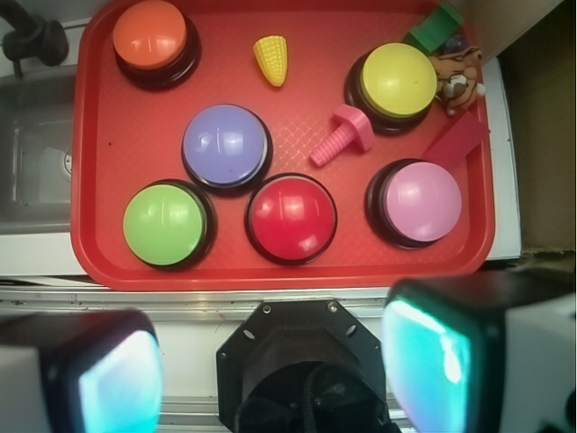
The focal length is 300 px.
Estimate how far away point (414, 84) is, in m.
0.264
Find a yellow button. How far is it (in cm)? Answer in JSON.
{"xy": [398, 79], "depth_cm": 26.3}
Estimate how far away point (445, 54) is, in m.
0.283
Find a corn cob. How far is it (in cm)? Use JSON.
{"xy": [271, 59], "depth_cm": 27.6}
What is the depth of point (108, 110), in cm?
30.1
